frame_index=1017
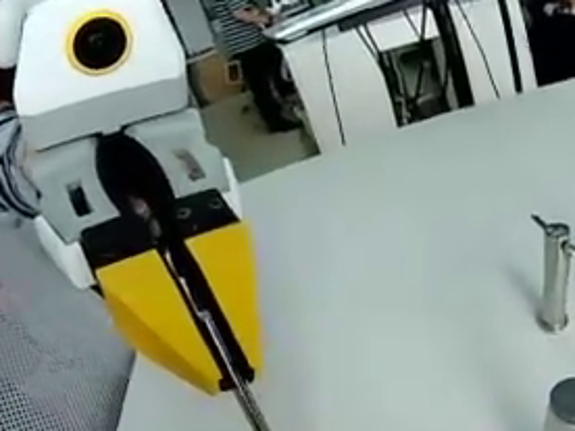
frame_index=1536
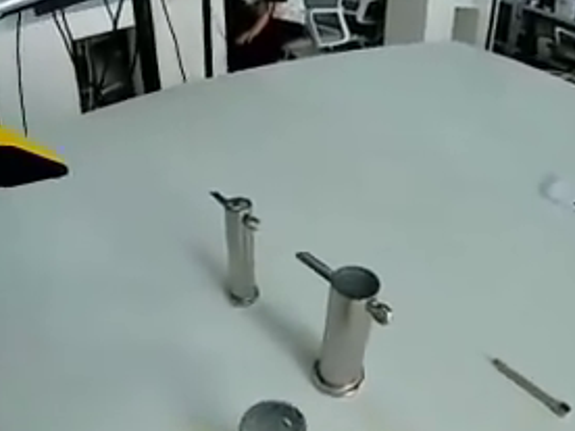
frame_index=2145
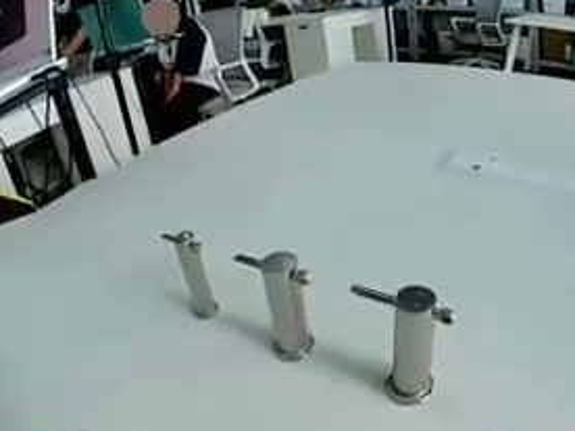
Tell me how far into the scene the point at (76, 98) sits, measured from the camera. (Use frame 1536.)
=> 1.878 metres from the camera.
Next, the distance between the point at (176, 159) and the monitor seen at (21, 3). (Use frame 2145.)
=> Just about 0.414 metres.
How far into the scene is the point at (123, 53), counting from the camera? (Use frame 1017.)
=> I'd estimate 0.162 metres.
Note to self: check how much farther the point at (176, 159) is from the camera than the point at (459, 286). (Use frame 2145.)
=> The gap is 0.317 metres.
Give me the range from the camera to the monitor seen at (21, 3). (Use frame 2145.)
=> 0.594 metres or so.
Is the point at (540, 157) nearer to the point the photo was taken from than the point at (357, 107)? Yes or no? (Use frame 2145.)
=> yes
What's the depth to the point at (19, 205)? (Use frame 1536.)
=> Approximately 0.325 metres.
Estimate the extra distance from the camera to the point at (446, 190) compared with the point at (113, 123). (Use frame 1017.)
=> Looks like 0.198 metres.
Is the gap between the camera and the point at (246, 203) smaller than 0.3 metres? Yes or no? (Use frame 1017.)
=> no
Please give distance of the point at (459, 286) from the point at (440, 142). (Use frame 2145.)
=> Roughly 0.289 metres in a straight line.
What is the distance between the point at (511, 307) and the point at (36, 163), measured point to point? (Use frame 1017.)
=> I get 0.259 metres.
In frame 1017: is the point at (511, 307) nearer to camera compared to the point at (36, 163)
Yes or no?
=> no
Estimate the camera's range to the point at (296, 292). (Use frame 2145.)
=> Approximately 0.231 metres.
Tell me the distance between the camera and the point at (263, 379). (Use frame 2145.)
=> Roughly 0.239 metres.
